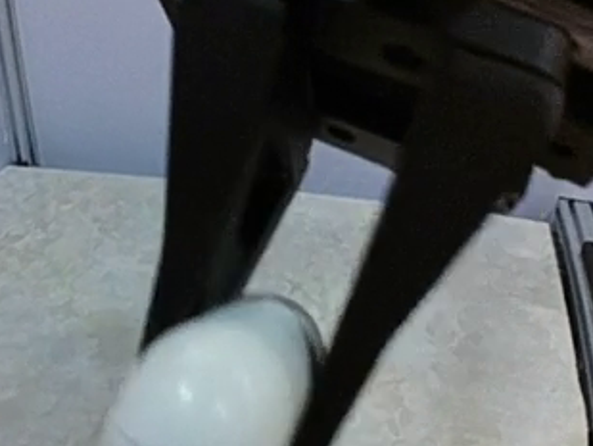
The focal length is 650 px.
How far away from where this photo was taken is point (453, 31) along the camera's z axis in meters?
0.094

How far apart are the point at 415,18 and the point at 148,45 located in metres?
0.748

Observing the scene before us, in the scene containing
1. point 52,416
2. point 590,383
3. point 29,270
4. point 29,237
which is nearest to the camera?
point 52,416

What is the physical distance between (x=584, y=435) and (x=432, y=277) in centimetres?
40.3

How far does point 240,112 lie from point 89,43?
2.579 feet

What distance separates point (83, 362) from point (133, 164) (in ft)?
1.447

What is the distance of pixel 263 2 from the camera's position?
0.099 metres

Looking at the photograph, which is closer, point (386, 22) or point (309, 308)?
point (386, 22)

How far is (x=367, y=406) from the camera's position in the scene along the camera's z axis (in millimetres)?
454

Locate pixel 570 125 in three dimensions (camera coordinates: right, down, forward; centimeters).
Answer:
(4.7, -1.7, 10.5)

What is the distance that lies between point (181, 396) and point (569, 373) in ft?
1.544

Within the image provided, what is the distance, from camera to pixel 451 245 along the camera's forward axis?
9.6cm

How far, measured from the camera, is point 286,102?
0.370ft

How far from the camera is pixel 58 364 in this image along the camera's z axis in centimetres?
48.2

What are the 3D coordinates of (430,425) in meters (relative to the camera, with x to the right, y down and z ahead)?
(0.097, 0.139, 0.437)

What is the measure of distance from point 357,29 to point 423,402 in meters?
0.397

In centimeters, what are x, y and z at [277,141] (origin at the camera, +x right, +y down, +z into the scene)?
(-0.3, -1.4, 11.5)

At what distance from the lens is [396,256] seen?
0.320 feet

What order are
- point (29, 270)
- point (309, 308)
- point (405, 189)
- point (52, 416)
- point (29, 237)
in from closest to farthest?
point (405, 189)
point (52, 416)
point (309, 308)
point (29, 270)
point (29, 237)

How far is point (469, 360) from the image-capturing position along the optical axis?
50.0 cm

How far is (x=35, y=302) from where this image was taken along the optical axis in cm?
55.6

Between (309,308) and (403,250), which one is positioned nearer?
(403,250)

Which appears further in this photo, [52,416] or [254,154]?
[52,416]
